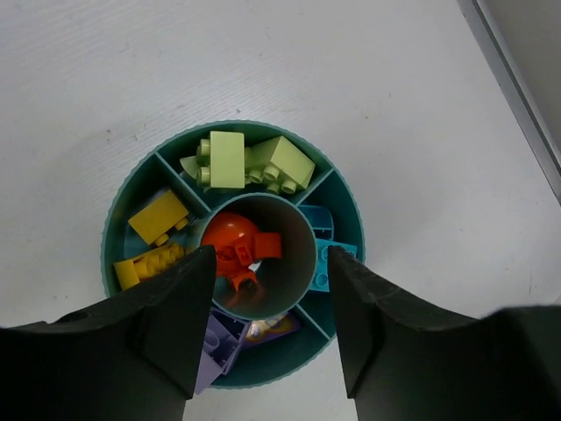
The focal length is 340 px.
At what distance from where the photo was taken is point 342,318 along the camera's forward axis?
0.117 meters

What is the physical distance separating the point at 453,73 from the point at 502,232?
0.183m

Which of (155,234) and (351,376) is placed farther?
(155,234)

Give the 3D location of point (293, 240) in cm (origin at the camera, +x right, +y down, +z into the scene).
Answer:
(0.6, 1.5, 20.0)

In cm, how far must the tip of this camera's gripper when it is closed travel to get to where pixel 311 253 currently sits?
3.7

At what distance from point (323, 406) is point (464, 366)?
29.7 centimetres

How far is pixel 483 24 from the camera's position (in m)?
0.408

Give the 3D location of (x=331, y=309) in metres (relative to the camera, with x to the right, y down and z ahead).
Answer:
(0.031, 0.060, 0.221)

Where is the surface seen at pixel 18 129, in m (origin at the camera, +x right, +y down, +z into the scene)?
(-0.185, -0.060, 0.237)

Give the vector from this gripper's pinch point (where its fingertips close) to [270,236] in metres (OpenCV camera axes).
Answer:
(-0.002, -0.003, 0.069)

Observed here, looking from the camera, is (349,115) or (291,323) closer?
(291,323)

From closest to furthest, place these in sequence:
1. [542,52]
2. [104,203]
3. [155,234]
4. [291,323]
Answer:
[155,234] → [291,323] → [104,203] → [542,52]

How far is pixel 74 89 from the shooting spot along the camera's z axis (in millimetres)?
249

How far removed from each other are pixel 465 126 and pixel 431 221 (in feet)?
0.370

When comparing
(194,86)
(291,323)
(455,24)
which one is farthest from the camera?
(455,24)

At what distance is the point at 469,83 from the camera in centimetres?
37.2

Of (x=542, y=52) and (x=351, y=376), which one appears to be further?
(x=542, y=52)

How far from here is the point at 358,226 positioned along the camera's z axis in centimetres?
21.4

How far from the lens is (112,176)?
0.838ft

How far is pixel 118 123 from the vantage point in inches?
10.15

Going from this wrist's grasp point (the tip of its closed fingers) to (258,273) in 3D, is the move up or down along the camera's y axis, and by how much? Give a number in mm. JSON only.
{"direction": "down", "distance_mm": 24}

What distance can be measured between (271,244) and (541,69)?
43.3 centimetres

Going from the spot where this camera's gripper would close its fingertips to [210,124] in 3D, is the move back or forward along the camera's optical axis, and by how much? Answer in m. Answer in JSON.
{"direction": "forward", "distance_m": 0.035}

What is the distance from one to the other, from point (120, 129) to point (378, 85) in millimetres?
237

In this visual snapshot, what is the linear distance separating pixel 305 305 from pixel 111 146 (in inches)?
7.26

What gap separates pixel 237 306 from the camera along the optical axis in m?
0.183

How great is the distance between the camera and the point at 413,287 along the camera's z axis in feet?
1.107
